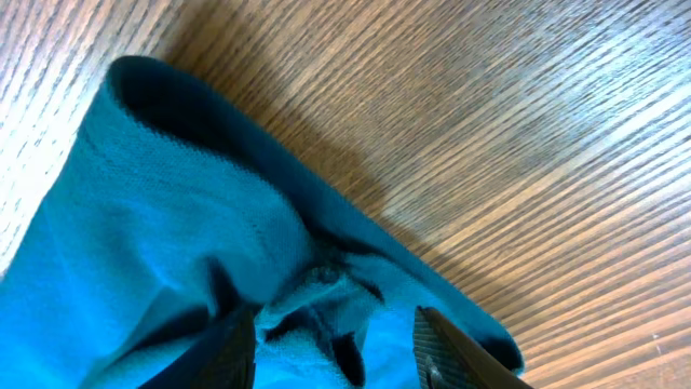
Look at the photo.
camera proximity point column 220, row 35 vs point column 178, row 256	point column 220, row 35
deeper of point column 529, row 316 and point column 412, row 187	point column 529, row 316
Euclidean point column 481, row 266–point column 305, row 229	7.9 centimetres
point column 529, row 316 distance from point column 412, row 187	9.4 centimetres
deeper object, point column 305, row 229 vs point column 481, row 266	point column 481, row 266
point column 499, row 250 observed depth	14.2 centimetres
